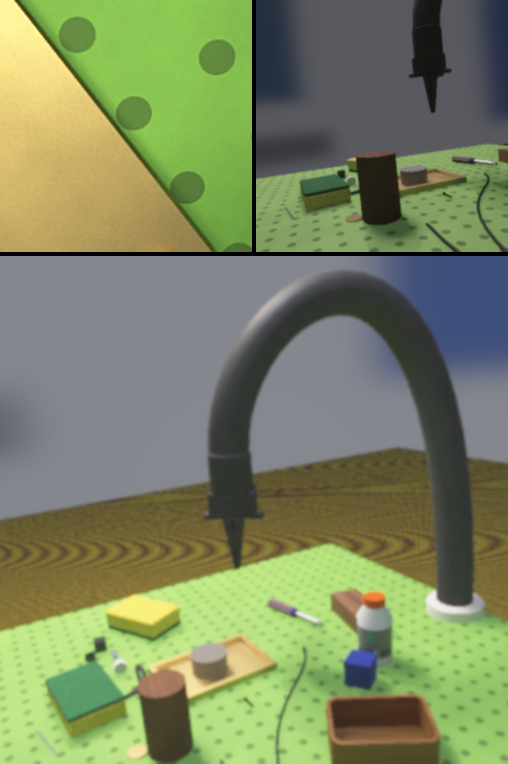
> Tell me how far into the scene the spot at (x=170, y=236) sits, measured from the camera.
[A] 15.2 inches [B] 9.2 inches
B
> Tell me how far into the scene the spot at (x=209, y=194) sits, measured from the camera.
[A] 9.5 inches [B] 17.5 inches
A
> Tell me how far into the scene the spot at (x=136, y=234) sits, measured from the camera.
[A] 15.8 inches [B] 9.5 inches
B
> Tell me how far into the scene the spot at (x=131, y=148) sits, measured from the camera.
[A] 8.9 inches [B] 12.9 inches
A
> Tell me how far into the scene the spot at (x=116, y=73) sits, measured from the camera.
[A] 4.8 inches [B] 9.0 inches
B
